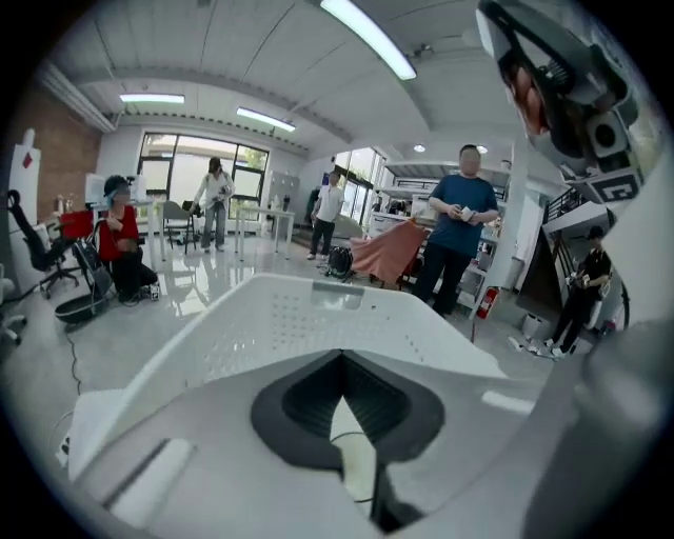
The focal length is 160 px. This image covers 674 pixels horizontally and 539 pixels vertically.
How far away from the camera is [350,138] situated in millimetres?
3065

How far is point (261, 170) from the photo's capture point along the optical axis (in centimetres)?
391.5

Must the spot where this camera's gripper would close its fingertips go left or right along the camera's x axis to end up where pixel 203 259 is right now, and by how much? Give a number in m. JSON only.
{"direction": "left", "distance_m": 1.907}

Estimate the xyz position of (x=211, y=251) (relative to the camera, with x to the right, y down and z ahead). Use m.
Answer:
(-2.131, -0.322, 2.210)

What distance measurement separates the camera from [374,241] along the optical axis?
1.457 metres

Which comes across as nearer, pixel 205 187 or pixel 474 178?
pixel 474 178

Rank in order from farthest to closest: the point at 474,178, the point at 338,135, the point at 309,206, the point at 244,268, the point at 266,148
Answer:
the point at 309,206 > the point at 266,148 > the point at 338,135 > the point at 244,268 > the point at 474,178

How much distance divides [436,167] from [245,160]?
4630 mm

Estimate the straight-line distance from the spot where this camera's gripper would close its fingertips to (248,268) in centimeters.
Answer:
212.6

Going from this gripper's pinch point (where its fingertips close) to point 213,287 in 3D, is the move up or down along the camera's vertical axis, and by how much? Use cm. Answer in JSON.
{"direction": "down", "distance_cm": 11.6}

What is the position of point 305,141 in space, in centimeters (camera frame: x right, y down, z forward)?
(-92.2, -357.4, 362.9)

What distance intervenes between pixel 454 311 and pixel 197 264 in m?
3.347

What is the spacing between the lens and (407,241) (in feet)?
4.409

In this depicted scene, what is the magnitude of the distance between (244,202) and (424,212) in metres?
4.645

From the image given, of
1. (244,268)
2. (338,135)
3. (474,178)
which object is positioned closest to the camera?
(474,178)

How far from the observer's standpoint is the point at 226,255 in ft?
7.133

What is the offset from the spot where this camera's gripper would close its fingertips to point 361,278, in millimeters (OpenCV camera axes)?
(326, 67, 2220)

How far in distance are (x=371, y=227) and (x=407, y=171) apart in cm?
115.1

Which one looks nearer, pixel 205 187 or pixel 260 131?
pixel 205 187

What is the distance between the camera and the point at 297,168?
4379 mm

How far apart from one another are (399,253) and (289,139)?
457.3 cm

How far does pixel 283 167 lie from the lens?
412.8 centimetres

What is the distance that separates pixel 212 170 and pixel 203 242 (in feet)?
3.833

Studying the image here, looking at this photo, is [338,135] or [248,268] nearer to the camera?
[248,268]

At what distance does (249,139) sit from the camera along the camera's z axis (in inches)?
124.32

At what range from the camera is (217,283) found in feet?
4.485

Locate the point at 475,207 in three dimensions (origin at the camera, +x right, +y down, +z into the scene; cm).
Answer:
(114.4, -52.7, 103.9)
